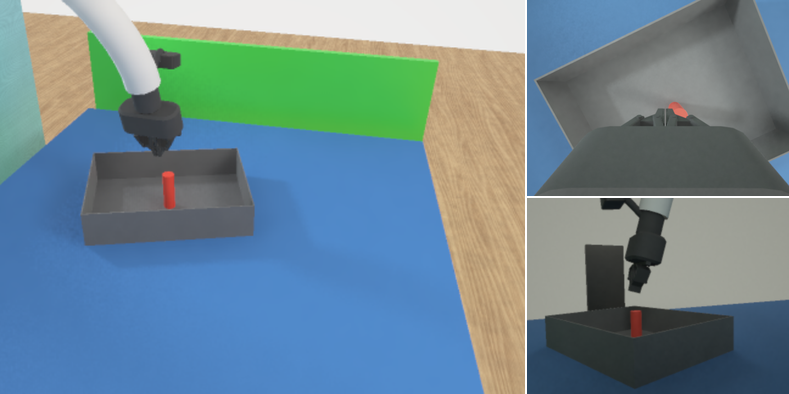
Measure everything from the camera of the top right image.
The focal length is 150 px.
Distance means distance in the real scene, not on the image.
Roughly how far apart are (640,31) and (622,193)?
0.625ft

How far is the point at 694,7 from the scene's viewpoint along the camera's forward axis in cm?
20.3

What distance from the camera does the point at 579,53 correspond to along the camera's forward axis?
0.865 ft

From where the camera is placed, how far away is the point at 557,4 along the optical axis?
257 millimetres

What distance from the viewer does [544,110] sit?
0.899 ft

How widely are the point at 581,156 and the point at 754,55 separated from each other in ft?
0.86

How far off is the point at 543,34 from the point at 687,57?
0.795 feet

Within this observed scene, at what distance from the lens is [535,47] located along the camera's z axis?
0.27 metres

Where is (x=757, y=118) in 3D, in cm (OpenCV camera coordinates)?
(17.5, 3.6, 26.3)

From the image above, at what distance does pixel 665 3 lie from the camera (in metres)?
0.25

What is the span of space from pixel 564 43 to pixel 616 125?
0.16 metres

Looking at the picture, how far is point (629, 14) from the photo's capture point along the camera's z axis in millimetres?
256

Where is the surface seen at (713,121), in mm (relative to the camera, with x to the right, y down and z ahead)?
(98, 40, 265)

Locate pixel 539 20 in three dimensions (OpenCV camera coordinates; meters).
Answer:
(-0.194, -0.127, 0.260)

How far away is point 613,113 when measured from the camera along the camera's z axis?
0.881ft

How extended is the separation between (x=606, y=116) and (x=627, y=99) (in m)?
0.05

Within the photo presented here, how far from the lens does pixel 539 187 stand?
0.944ft
